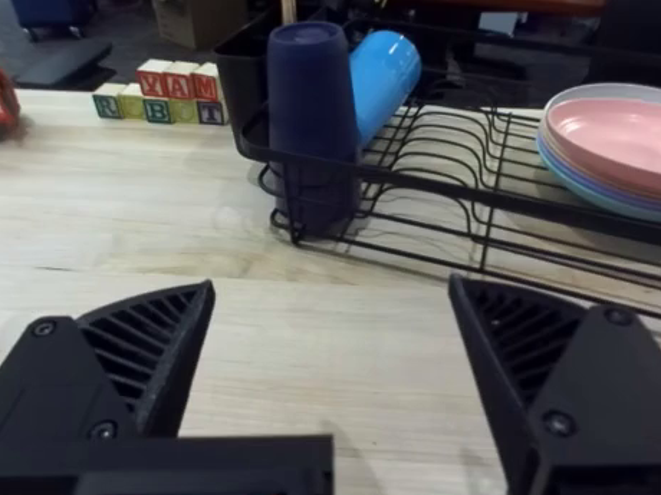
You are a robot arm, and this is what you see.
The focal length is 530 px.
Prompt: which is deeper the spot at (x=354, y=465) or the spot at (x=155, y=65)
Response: the spot at (x=155, y=65)

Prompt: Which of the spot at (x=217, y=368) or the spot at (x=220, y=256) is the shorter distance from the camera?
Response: the spot at (x=217, y=368)

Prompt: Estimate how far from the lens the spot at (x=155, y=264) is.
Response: 16 in

